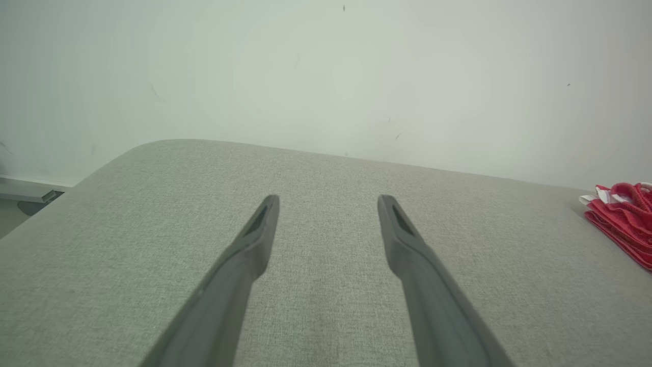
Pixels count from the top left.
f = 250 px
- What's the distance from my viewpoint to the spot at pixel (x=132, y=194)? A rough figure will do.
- 27 cm
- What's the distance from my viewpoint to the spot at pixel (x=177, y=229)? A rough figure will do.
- 23 cm
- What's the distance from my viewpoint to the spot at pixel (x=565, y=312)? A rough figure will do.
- 21 cm
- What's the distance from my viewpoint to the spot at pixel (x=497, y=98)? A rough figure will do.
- 56 cm
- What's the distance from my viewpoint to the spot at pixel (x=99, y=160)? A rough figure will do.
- 61 cm
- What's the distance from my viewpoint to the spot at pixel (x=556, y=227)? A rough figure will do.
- 32 cm
